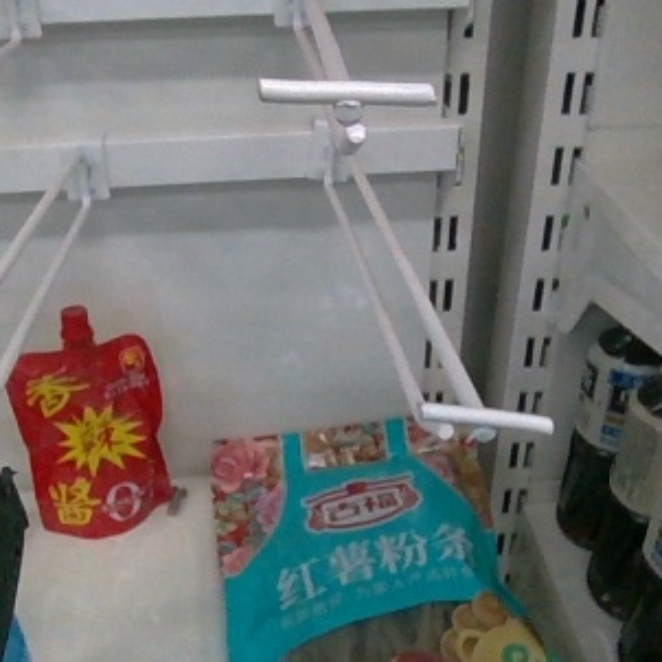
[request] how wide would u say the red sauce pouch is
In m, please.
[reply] 0.093 m
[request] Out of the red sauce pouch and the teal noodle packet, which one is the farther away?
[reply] the red sauce pouch
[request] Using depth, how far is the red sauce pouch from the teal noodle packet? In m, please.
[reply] 0.235 m
